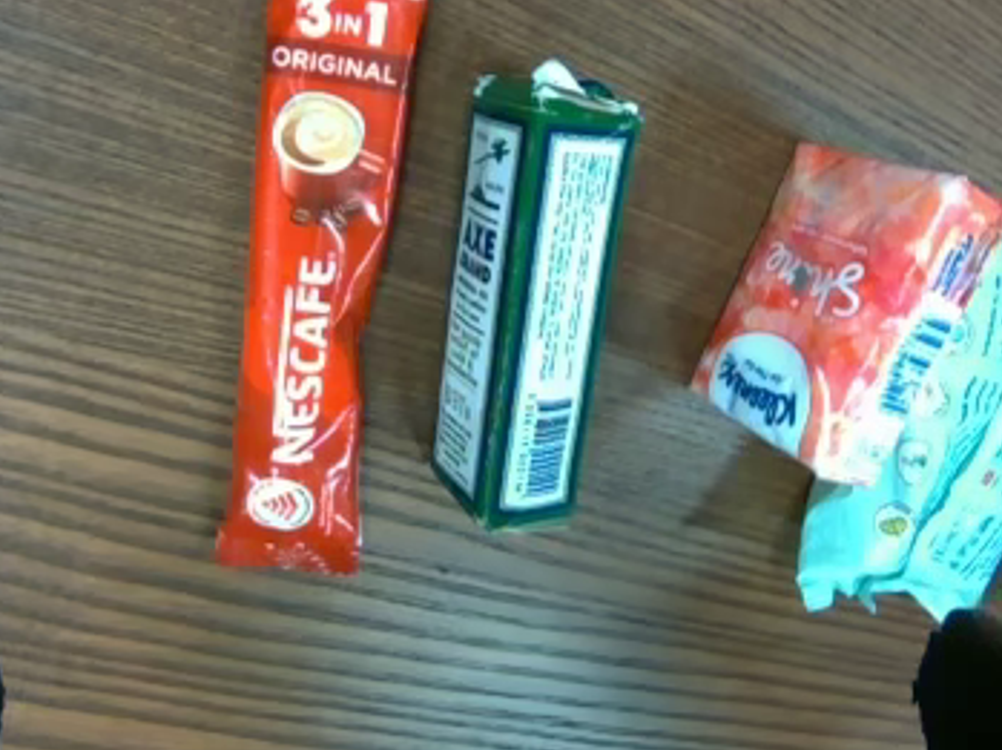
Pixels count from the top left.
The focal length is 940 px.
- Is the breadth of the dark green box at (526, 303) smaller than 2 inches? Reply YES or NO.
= YES
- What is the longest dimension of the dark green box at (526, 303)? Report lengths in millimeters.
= 99
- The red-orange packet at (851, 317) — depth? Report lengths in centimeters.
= 21.3
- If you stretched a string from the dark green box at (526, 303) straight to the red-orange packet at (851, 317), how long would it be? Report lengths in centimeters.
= 7.9
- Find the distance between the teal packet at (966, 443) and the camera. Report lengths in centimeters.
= 25.7
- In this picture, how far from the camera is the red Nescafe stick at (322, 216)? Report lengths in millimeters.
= 193
